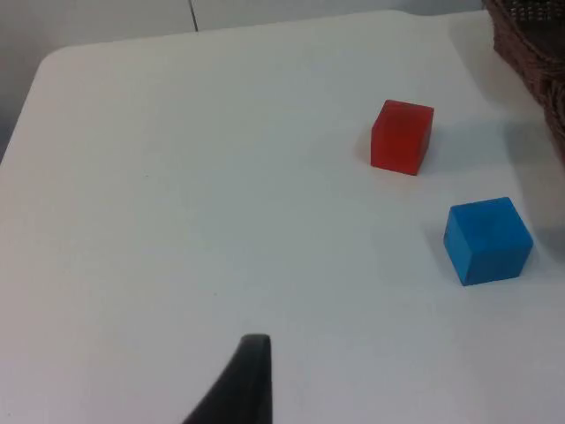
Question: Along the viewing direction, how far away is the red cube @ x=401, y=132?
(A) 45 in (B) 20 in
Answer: B

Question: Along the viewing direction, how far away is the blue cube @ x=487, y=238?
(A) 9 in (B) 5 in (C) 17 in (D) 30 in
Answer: C

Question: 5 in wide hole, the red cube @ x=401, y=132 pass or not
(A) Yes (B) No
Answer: A

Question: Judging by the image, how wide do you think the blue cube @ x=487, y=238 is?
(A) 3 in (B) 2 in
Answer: A

